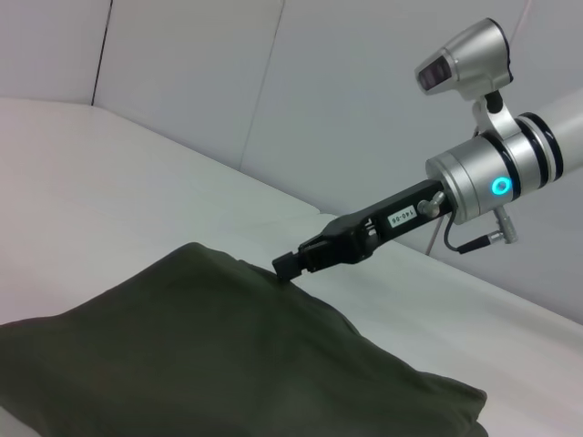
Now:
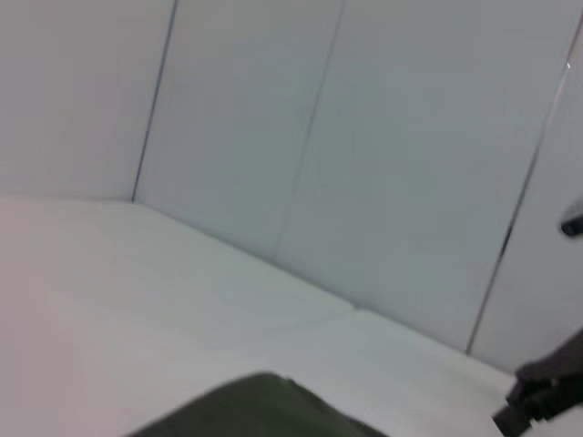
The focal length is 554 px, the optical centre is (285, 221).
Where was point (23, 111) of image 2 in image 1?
out of view
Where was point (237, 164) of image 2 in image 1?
[201, 65]
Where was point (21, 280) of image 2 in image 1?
out of view
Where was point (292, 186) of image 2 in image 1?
[259, 88]
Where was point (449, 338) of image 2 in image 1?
[411, 240]
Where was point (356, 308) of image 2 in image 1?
[321, 212]
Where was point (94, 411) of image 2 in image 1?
[48, 294]
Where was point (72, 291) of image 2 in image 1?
[26, 186]
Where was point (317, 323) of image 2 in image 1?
[281, 225]
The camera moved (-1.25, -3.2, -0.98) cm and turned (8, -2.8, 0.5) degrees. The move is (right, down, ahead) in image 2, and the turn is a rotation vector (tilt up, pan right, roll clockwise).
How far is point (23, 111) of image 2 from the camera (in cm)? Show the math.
Match in image 1: out of view, so can't triangulate
Estimated depth ≈ 97.0 cm
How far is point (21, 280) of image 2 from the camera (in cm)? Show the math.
Match in image 1: out of view, so can't triangulate
Estimated depth ≈ 66.2 cm
